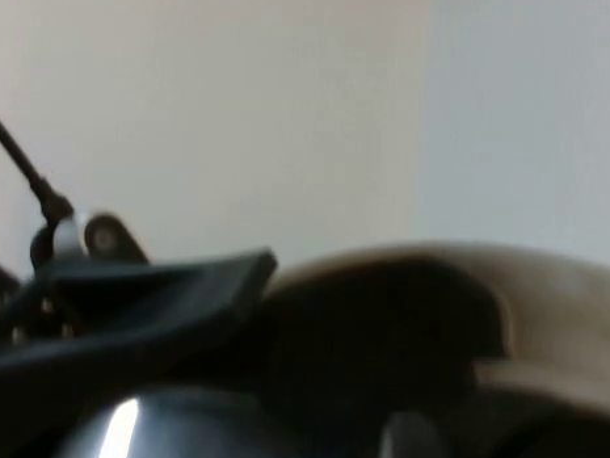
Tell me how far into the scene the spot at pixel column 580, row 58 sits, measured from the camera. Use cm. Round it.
75 cm

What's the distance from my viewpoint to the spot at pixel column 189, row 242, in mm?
914 mm

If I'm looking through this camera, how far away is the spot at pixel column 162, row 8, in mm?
857 mm

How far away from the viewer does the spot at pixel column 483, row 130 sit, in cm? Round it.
88 cm

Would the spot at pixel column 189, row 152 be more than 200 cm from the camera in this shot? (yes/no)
no

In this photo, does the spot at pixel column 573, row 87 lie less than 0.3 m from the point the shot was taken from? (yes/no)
no

